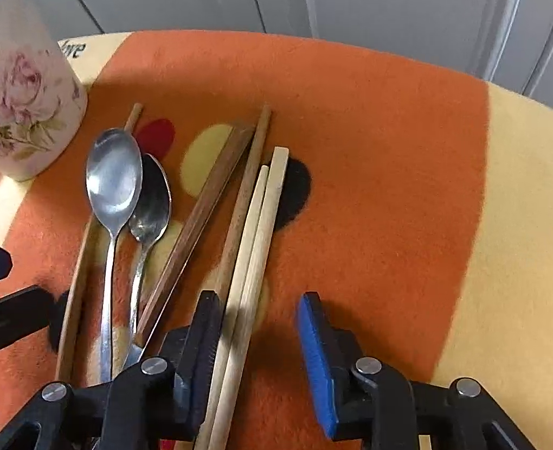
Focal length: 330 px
depth of point x=461, y=152: 140 mm
measured distance point x=363, y=337 to point x=200, y=233: 82 mm
extra camera distance point x=163, y=150 compared to point x=363, y=337: 49 mm
point x=200, y=233 or point x=365, y=5 nearer camera: point x=200, y=233
point x=502, y=55 camera distance: 348 mm
point x=27, y=325 depth: 101 mm
Euclidean distance point x=163, y=150 to point x=502, y=55: 466 mm
